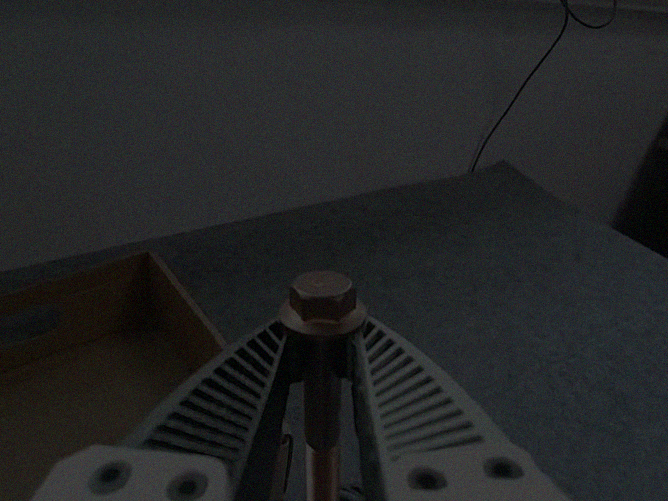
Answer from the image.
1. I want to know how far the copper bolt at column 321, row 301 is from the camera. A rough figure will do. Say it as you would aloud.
Twelve centimetres.
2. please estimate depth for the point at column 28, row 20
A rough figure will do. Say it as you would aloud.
Forty-two centimetres.
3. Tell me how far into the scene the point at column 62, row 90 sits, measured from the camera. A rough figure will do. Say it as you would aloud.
Forty-six centimetres.
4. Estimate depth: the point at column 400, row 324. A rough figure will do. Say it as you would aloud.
Forty-seven centimetres.
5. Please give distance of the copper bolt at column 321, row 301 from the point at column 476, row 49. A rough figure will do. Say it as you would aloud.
Sixty-eight centimetres.
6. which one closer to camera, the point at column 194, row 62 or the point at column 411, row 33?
The point at column 194, row 62.
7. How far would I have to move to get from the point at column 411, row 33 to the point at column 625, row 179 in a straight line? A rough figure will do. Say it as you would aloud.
Seventy-six centimetres.
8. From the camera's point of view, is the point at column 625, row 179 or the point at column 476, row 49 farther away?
The point at column 625, row 179.
